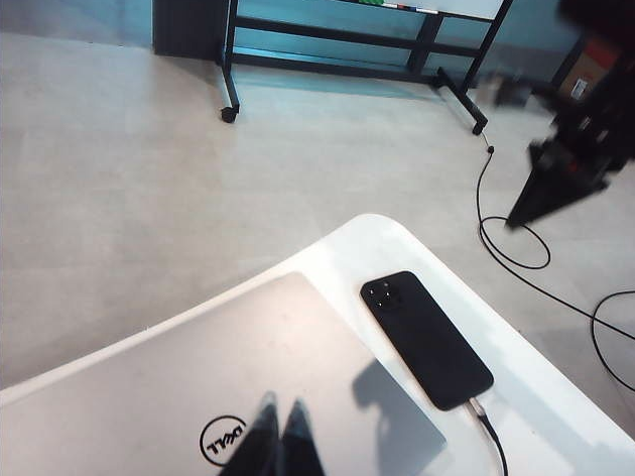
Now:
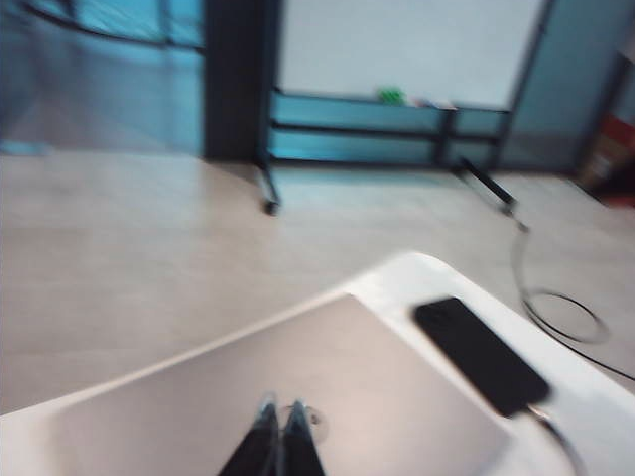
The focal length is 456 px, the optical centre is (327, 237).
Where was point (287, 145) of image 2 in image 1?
[252, 42]
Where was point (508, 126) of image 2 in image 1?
[491, 36]
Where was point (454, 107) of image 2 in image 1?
[435, 11]
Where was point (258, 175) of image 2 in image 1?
[217, 75]
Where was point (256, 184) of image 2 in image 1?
[215, 85]
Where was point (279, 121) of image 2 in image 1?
[244, 13]
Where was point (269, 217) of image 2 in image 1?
[227, 125]
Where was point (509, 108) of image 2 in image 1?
[493, 16]
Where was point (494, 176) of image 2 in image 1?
[469, 91]
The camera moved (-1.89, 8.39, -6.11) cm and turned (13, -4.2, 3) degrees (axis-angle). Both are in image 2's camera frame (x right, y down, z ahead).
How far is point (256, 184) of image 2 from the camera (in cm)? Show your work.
In image 1: (215, 85)
Lens distortion: small
With the camera's turn undone = (215, 85) rotated by (-13, 4.2, -3) degrees = (250, 200)
Shift in y = 200 - 184 = 16 px
Pixels from centre = 200 - 237 = -37 px
Depth = (focal length * move down - pixels from centre * move ahead) / shift = (456 * 8.39 - (-37) * (-6.11)) / 16 = (3825.84 - 226.07) / 16 = 3599.77 / 16 = 225.0 cm
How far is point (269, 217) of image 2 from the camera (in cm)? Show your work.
In image 1: (227, 125)
Lens distortion: small
With the camera's turn undone = (227, 125) rotated by (-13, 4.2, -3) degrees = (261, 236)
Shift in y = 236 - 217 = 19 px
Pixels from centre = 236 - 237 = -1 px
Depth = (focal length * move down - pixels from centre * move ahead) / shift = (456 * 8.39 - (-1) * (-6.11)) / 19 = (3825.84 - 6.11) / 19 = 3819.73 / 19 = 201.0 cm
